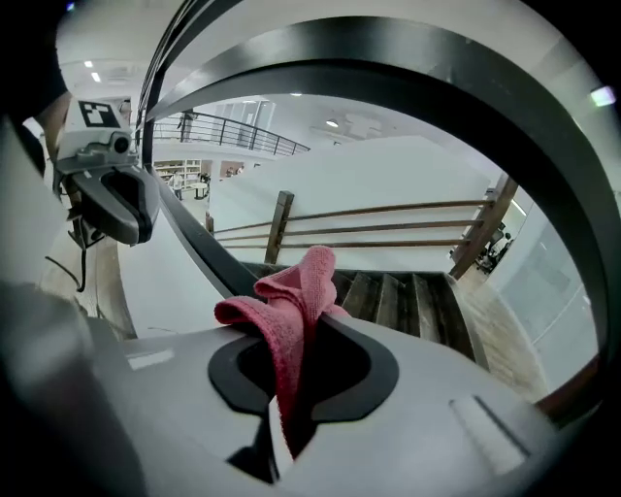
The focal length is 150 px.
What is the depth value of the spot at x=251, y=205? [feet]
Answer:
Roughly 6.8 feet.
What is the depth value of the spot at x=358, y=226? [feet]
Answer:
Roughly 4.5 feet.
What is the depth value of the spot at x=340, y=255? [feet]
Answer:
Roughly 5.0 feet.
